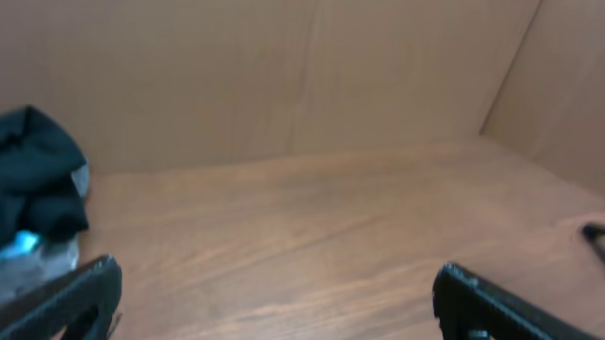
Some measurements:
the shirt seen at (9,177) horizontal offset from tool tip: left 30cm
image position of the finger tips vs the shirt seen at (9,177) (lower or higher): lower
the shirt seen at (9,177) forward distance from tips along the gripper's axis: 24cm
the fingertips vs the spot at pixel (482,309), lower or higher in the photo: higher
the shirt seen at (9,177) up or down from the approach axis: down
